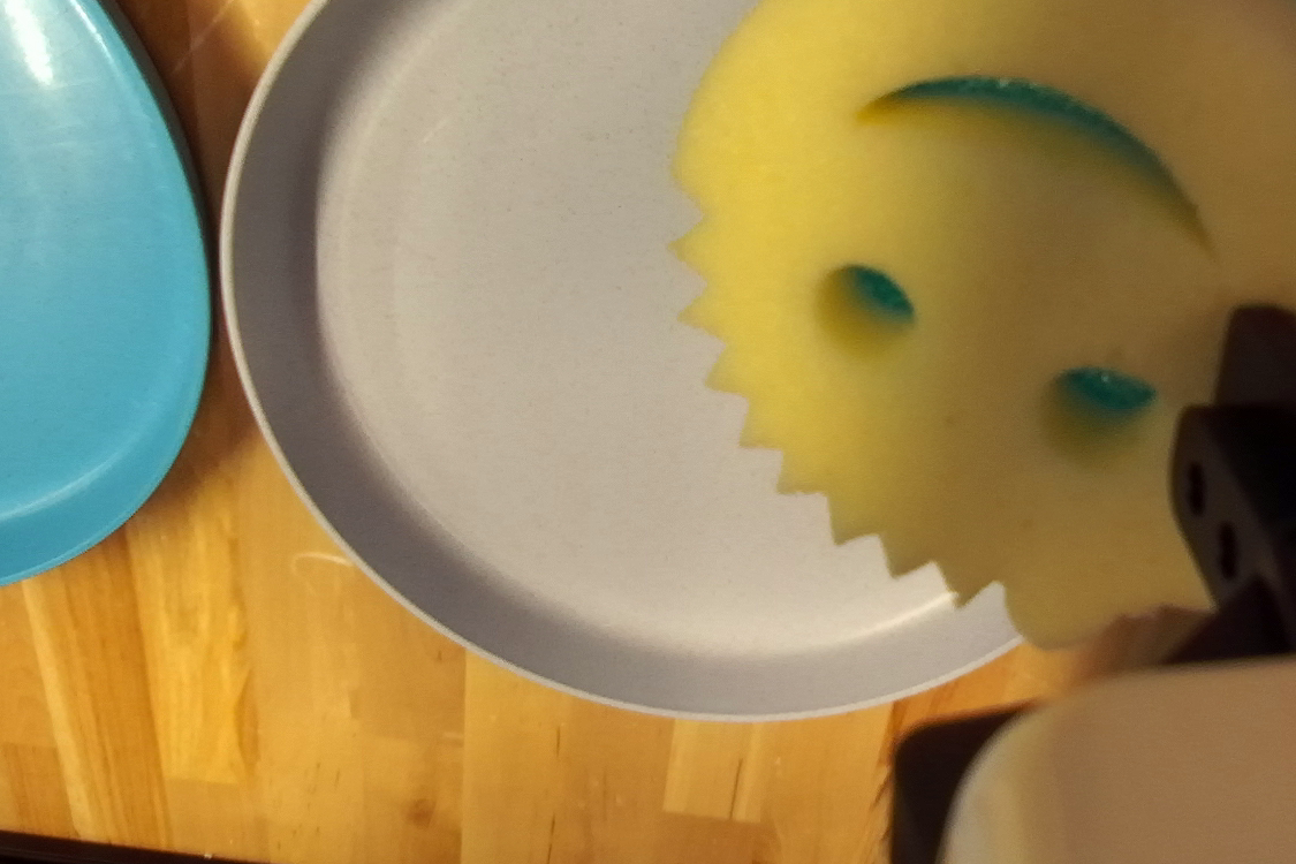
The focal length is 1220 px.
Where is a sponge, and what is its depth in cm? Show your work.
Position in the image: (1050, 142)
Opposite edges: (732, 36), (1219, 346)
Size in the image = sqrt((1219 - 732)^2 + (346 - 36)^2) = 577 px
Real size: about 7.2 cm
Distance = focal length * real size / size in the image = 1220 * 7.2 / 577 = 15.2 cm
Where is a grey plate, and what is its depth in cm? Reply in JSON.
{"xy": [459, 211], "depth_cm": 31.8}
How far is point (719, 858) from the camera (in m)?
0.450
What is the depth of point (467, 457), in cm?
35.7
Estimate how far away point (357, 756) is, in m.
0.427
